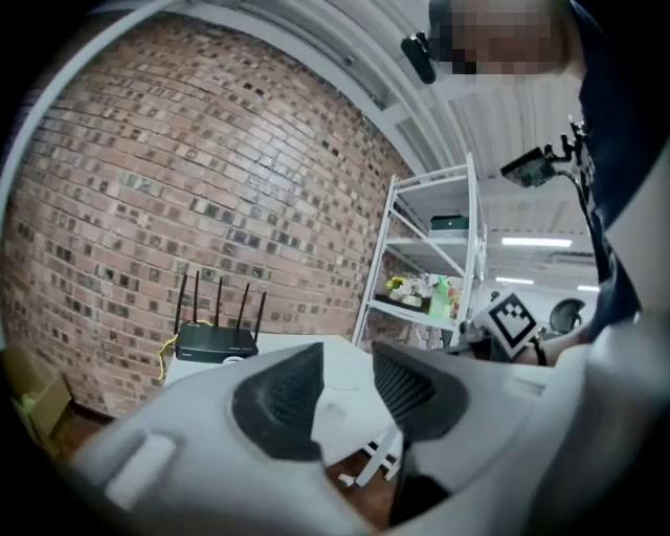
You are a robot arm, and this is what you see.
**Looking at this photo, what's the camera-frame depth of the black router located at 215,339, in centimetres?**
The black router located at 215,339 is at a depth of 38.3 cm.

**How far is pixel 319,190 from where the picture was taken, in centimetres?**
Pixel 319,190 is at a depth of 77.5 cm.

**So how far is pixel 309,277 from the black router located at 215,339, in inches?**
Going straight from pixel 309,277 to the black router located at 215,339 covers 19.4 in.

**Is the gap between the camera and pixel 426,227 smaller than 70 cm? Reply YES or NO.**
NO

